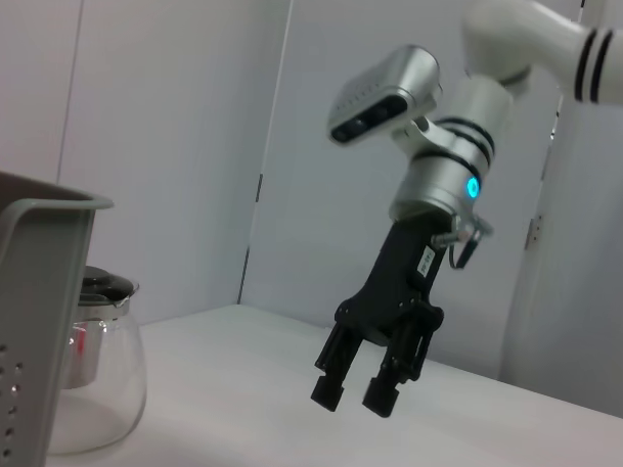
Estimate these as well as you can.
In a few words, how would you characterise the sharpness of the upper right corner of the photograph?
Blurred and out of focus.
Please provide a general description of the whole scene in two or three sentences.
A white robotic arm with a black two-fingered end reaches down from the upper right over a plain white surface. On the left, a grey container with small holes partly hides a clear glass pot with a dark lid. Pale upright panels form the background.
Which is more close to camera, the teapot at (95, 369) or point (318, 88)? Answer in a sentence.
Between the teapot at (95, 369) and point (318, 88), the one closer to the camera is the teapot at (95, 369).
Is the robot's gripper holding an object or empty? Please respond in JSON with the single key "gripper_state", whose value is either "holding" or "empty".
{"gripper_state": "empty"}
